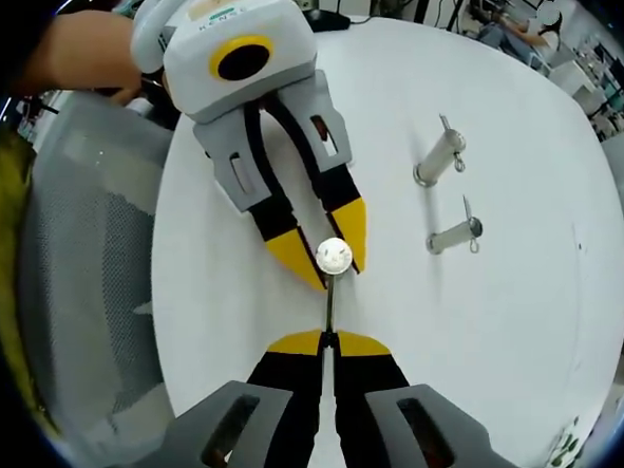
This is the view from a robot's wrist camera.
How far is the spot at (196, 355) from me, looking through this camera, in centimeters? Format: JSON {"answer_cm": 16.8}
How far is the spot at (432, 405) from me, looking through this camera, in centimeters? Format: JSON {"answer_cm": 4.3}
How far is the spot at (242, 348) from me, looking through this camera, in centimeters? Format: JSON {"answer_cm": 16.8}
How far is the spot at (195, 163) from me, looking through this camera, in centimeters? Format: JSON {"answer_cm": 21.2}
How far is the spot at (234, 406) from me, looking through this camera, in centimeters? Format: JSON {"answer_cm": 4.6}
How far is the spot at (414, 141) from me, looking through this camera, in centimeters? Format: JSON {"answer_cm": 19.9}
